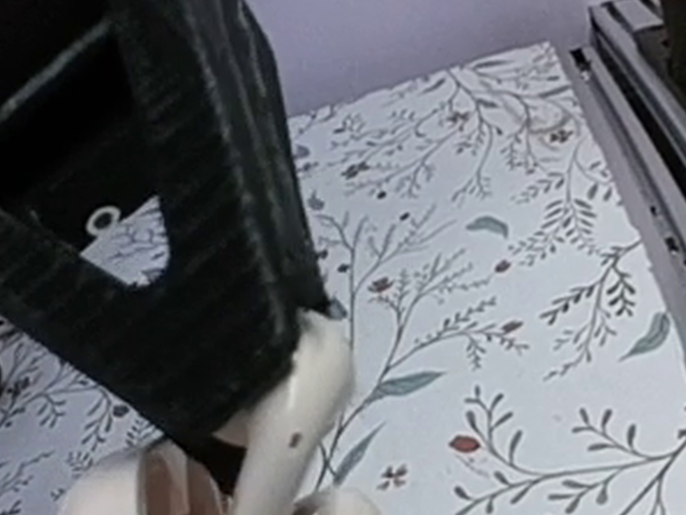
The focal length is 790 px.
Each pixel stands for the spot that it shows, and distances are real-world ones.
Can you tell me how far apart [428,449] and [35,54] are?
0.20 m

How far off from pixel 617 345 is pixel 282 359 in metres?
0.22

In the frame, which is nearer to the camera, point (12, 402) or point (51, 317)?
point (51, 317)

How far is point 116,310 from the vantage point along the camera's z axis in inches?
2.94

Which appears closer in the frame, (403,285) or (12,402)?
(403,285)

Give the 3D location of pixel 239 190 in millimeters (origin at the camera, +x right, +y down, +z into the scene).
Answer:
(-10, -6, 75)

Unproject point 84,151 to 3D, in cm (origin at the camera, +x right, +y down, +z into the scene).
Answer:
(-3.8, -1.6, 11.1)

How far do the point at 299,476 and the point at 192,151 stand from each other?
0.03 metres

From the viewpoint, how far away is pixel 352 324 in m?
0.34

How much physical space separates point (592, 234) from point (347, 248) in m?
0.13

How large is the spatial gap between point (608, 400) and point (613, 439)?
18mm

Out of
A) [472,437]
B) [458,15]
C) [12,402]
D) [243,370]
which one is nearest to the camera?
[243,370]

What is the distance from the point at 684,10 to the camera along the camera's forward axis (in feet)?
1.23

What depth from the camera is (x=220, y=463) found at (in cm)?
8.4

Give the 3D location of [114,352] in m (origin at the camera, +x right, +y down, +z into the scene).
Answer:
(-0.022, 0.009, 0.074)

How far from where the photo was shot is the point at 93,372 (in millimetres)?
75

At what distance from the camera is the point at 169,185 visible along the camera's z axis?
0.252 ft

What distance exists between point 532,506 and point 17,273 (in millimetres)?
180

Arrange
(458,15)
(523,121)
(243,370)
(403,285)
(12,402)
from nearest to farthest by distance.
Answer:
(243,370) < (403,285) < (12,402) < (523,121) < (458,15)

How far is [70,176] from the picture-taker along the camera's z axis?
11.2 centimetres

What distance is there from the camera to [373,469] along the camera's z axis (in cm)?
25.6

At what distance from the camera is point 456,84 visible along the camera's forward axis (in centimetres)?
55.3

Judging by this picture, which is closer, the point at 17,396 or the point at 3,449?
the point at 3,449
